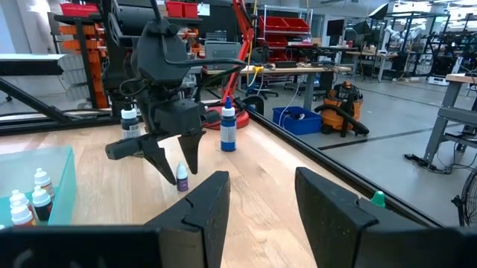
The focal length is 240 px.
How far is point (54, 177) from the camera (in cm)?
38.5
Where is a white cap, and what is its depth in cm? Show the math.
Pixel: (42, 199)
Endpoints: (39, 186), (42, 206)
Span in pixels = √((42 - 39)² + (206 - 186)²) = 20 px
True span ≈ 2.7 cm
Distance = focal length · true span / span in pixels = 240 · 2.7 / 20 = 32.4 cm
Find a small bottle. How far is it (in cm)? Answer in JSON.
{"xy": [229, 118], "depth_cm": 51.0}
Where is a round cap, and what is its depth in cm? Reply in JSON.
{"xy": [42, 178], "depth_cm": 32.5}
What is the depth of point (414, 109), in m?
4.04
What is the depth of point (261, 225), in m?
0.33
